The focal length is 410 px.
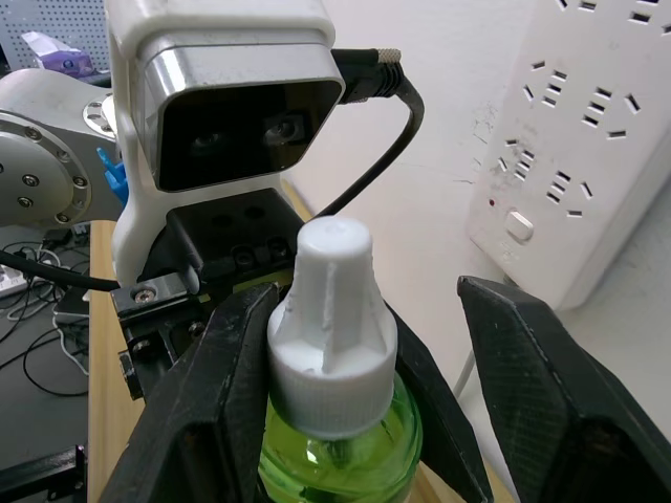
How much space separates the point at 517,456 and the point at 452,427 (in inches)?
1.04

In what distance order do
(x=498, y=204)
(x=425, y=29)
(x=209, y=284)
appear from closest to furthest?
(x=209, y=284)
(x=498, y=204)
(x=425, y=29)

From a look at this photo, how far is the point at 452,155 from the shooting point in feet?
0.968

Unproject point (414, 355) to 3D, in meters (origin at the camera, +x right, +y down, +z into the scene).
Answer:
(0.022, 0.029, 0.113)

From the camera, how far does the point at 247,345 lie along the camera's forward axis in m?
0.078

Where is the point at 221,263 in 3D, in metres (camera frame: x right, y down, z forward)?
(-0.033, 0.004, 0.119)

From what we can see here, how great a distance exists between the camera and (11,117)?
166 mm

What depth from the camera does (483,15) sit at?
0.797 feet

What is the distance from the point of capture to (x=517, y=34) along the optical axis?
0.749 ft

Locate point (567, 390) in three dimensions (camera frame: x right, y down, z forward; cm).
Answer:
(3.5, 2.1, 6.1)

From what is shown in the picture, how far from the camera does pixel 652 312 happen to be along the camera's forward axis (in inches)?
7.74

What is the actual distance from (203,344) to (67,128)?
5.84 inches

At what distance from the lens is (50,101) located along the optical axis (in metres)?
0.179

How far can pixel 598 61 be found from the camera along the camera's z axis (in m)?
0.166

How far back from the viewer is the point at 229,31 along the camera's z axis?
8.3cm

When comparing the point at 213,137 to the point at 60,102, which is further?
the point at 60,102

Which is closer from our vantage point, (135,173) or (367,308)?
(367,308)

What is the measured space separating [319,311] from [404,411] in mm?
41

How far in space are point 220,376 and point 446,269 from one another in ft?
0.926

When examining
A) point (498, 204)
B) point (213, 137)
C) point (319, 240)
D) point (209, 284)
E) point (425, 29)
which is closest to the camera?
point (319, 240)

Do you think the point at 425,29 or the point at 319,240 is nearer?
the point at 319,240

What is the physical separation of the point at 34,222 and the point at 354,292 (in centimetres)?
19.3

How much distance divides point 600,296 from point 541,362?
0.187m
